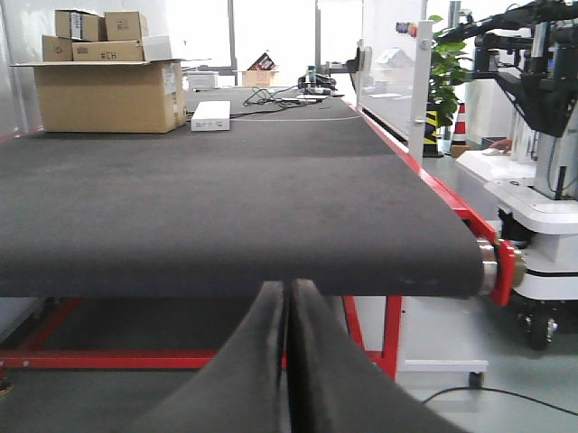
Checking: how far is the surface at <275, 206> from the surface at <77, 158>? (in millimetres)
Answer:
728 mm.
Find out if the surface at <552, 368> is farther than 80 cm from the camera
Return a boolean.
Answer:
True
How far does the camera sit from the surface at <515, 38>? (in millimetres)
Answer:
1769 mm.
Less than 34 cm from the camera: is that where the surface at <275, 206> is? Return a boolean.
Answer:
False
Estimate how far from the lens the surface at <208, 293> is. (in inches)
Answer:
25.2 in.
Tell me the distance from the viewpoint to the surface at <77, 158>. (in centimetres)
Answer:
124.4 cm.
